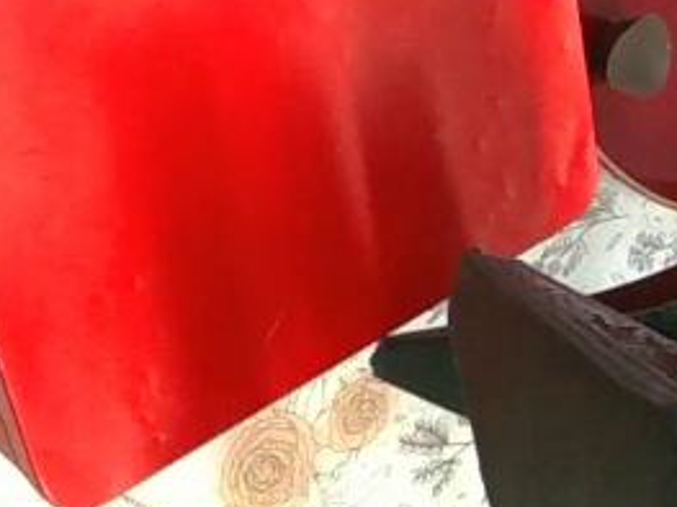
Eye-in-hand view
Depth-wise, of point <377, 176> and point <312, 451>, the nearer is point <377, 176>.
Depth-wise, of point <547, 140> and point <1, 147>, the nearer is point <1, 147>.
Depth-wise, of point <258, 81> and point <613, 150>, the nearer is point <258, 81>.
Between point <377, 176> and point <613, 150>, the distance is 186mm.
Point <155, 423> is at a depth of 274mm.
A string stretched from point <258, 81> to point <155, 423> would measure 88mm.
